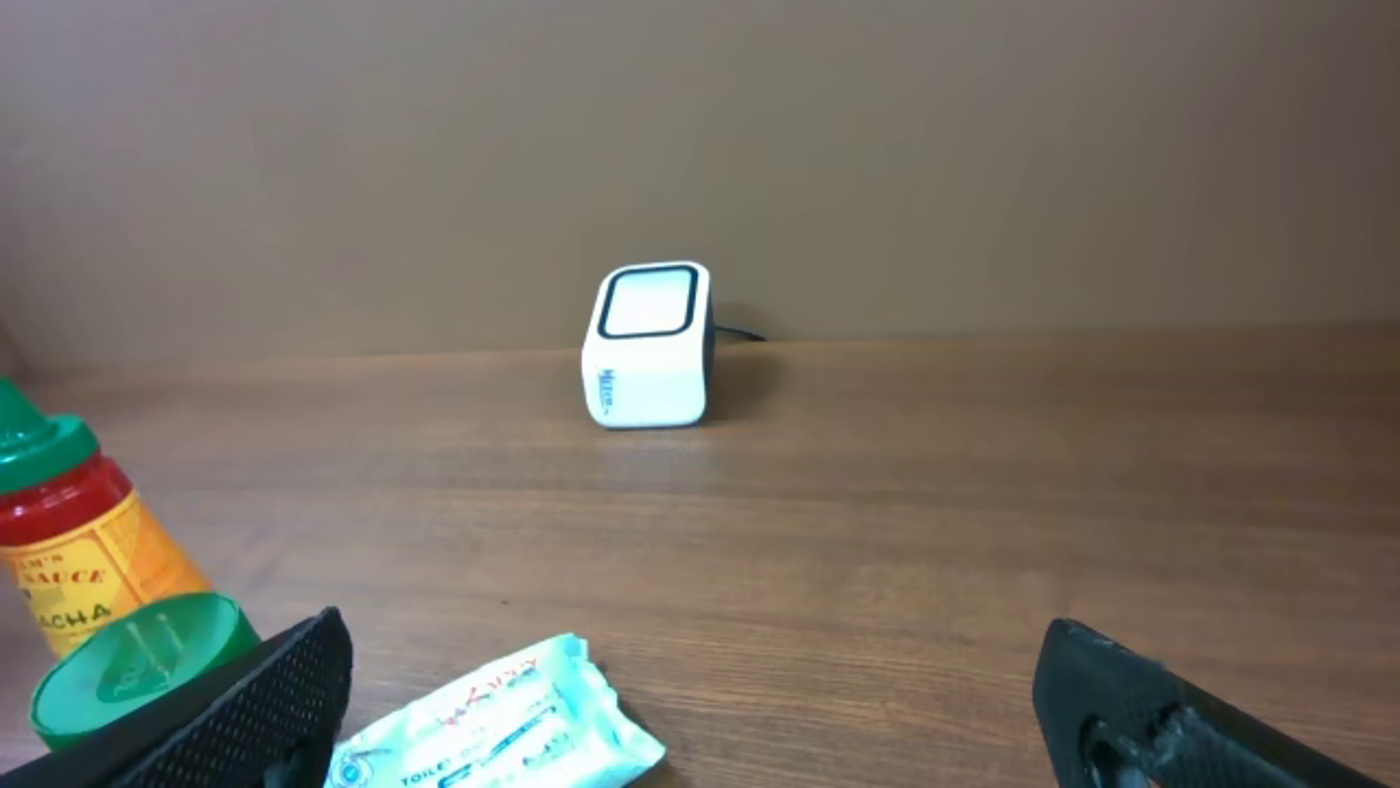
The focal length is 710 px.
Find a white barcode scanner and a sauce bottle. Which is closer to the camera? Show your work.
White barcode scanner: at (650, 344), depth ~ 50.3 cm
Sauce bottle: at (66, 548), depth ~ 27.2 cm
Comparison: 27.2 < 50.3
Closer to the camera: sauce bottle
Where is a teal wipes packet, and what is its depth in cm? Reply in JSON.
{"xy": [493, 727], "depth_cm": 27.1}
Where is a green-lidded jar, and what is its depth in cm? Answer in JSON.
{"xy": [130, 668], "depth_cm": 24.7}
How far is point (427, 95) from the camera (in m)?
0.593
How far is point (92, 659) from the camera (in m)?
0.252
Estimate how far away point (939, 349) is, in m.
0.573
